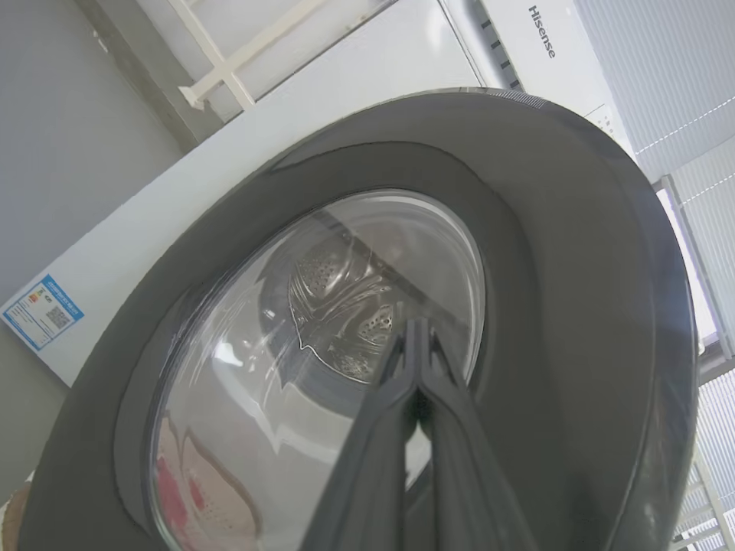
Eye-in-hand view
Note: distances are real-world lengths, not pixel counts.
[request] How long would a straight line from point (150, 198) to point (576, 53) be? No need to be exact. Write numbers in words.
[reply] Twenty inches
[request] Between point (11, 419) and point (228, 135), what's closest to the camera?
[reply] Point (228, 135)
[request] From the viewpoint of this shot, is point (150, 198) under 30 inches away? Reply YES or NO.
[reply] YES
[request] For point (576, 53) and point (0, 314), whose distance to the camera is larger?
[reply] Point (0, 314)
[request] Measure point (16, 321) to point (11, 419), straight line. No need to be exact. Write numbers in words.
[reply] Five inches
